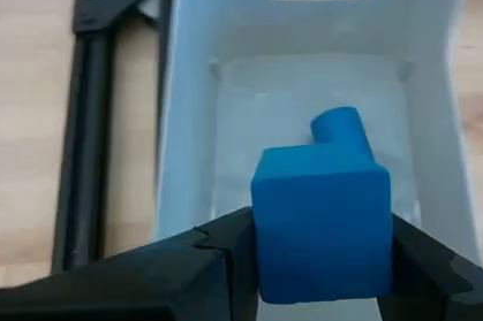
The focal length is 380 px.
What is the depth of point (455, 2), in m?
0.18
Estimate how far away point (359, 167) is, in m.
0.08
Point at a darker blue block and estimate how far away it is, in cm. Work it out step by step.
Pixel: (321, 234)
Opposite edges: (253, 210), (391, 200)
Size in the image = √((391 − 253)² + (210 − 200)²) = 138 px
Real size ≈ 2.9 cm
Depth = focal length × real size ÷ size in the image = 380 × 2.9 ÷ 138 = 8.0 cm
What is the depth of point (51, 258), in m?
0.20
